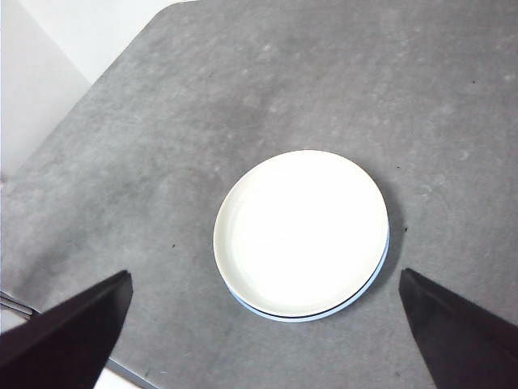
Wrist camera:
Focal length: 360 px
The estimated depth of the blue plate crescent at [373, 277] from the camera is 365 millimeters.
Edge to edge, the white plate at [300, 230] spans 202 millimeters.
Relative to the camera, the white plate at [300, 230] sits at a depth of 438 millimeters.
